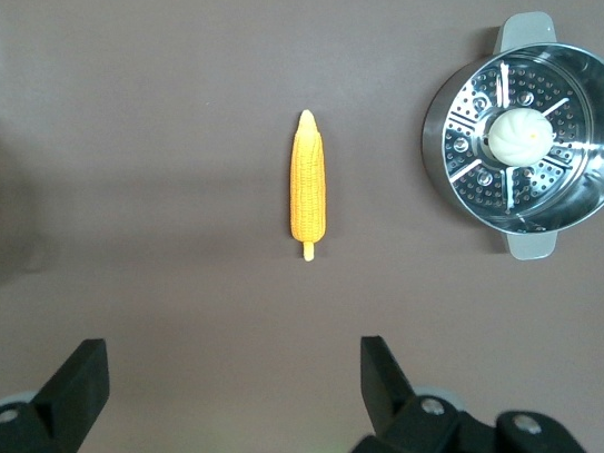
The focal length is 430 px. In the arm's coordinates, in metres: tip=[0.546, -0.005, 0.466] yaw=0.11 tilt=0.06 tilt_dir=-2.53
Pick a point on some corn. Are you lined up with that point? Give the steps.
Corn: at (307, 157)
Spot straight below the gripper: (271, 182)
Error right in the image ≈ 0.049 m
Error up in the image ≈ 0.038 m
Image right, in the arm's axes = (cos(yaw), sin(yaw)) = (cos(0.11), sin(0.11)) = (0.994, 0.110)
Image up, in the arm's axes = (-sin(yaw), cos(yaw)) = (-0.110, 0.994)
Move = error right × image right + error up × image up = 0.049 × (0.994, 0.110) + 0.038 × (-0.110, 0.994) = (0.045, 0.043) m
Goal = tip + move = (0.546, -0.005) + (0.045, 0.043) = (0.591, 0.038) m
Length of the move = √(0.045² + 0.043²) = 0.062 m
Lined up (within 0.02 m)? 0.062 ≥ 0.02, so no
